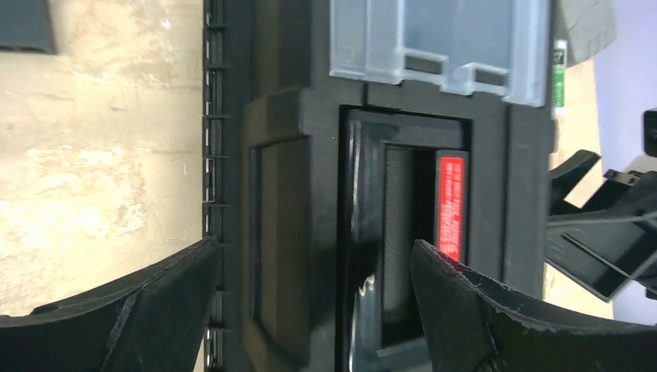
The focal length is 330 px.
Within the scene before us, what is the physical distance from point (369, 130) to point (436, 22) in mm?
65

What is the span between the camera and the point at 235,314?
0.205m

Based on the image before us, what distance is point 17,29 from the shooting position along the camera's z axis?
9.44 inches

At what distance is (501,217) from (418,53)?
101 mm

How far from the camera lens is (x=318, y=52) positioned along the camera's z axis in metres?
0.142

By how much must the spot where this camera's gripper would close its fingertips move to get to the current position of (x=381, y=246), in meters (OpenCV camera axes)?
(0.033, 0.005, 0.007)

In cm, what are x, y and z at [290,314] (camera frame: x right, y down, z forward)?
(-1.7, 5.9, 15.2)

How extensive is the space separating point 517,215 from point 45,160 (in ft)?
1.121

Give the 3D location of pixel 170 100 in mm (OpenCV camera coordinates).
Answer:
(-140, -75, 301)

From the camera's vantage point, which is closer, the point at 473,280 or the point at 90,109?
the point at 473,280

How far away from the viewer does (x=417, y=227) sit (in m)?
0.174

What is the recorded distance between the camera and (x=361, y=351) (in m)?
0.153

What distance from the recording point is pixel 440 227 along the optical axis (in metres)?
0.169

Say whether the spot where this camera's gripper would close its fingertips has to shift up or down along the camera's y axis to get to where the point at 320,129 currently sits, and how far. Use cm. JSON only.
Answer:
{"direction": "up", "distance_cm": 4.7}

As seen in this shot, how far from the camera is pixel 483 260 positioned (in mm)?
181

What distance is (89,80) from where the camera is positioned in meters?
0.276

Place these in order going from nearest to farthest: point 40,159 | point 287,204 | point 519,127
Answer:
point 287,204
point 519,127
point 40,159

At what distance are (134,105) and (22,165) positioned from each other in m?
0.092

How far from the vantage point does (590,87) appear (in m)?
0.569

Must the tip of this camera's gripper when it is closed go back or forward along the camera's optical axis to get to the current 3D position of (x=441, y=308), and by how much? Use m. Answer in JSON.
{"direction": "back", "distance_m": 0.043}

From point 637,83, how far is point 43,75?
30.90 inches

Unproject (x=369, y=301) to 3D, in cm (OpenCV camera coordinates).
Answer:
(1.9, 5.4, 15.3)

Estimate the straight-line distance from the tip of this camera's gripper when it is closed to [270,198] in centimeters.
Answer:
3.3

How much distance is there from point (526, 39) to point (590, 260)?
0.175 metres

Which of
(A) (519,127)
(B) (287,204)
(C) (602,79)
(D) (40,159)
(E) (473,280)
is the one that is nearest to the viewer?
(E) (473,280)

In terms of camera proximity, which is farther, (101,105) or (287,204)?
(101,105)
